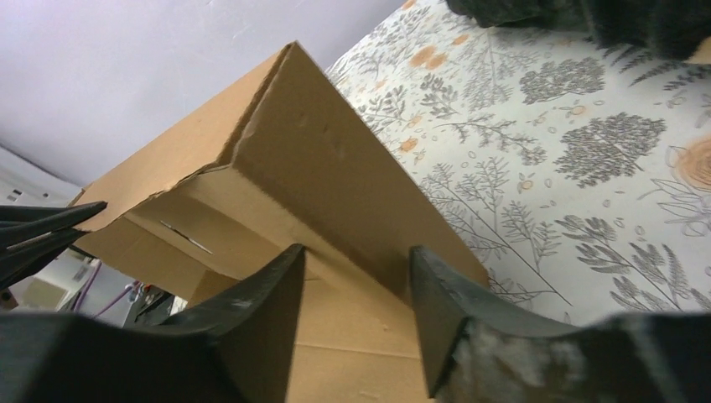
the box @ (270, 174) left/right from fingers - 3 centimeters to the left.
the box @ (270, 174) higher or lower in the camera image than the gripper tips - Higher.
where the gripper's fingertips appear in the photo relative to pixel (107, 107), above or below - Below.
